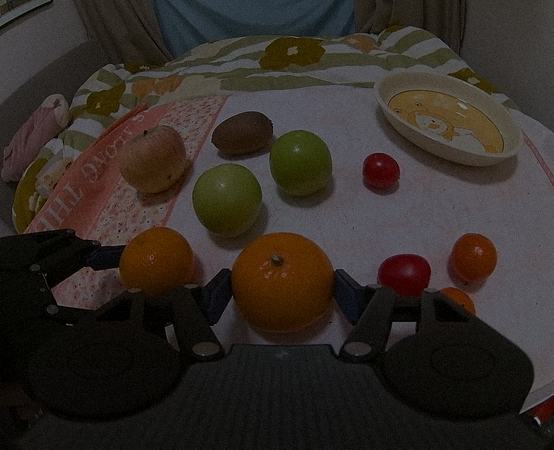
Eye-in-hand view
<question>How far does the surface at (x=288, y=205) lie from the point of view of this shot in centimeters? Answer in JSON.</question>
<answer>{"answer_cm": 22.0}</answer>
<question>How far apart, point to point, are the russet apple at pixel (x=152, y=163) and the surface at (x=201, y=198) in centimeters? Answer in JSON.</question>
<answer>{"answer_cm": 7.9}</answer>
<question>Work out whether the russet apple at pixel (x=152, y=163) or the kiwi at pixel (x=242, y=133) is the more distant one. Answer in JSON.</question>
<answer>{"answer": "kiwi"}</answer>
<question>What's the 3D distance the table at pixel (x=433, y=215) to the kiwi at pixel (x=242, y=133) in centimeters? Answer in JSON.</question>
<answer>{"answer_cm": 19.6}</answer>
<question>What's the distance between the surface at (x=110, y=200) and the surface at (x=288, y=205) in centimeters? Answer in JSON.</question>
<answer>{"answer_cm": 21.7}</answer>
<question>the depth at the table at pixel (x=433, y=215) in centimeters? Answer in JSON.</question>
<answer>{"answer_cm": 19.1}</answer>
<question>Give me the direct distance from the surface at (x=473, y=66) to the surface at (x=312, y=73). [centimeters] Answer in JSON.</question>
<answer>{"answer_cm": 98.9}</answer>
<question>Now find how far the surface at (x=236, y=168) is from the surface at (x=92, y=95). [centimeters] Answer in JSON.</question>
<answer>{"answer_cm": 120.4}</answer>
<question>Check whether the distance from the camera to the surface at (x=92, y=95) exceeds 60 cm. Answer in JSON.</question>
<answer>{"answer": true}</answer>
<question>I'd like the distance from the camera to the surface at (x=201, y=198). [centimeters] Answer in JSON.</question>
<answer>{"answer_cm": 18.3}</answer>
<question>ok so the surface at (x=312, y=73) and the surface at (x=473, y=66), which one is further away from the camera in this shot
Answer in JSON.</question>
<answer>{"answer": "surface at (x=473, y=66)"}</answer>
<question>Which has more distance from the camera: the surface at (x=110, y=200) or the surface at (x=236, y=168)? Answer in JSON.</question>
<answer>{"answer": "surface at (x=110, y=200)"}</answer>
